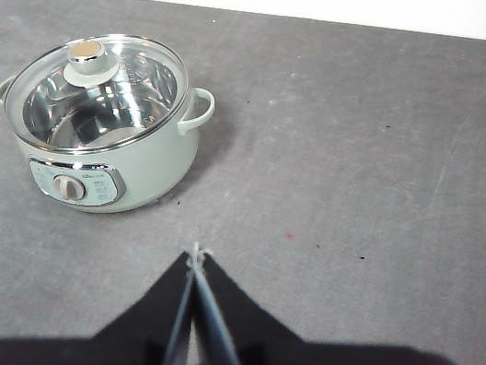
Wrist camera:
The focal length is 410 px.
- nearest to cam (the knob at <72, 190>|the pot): the knob
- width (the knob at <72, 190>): 3.5 centimeters
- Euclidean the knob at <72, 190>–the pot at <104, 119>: 17.2 centimeters
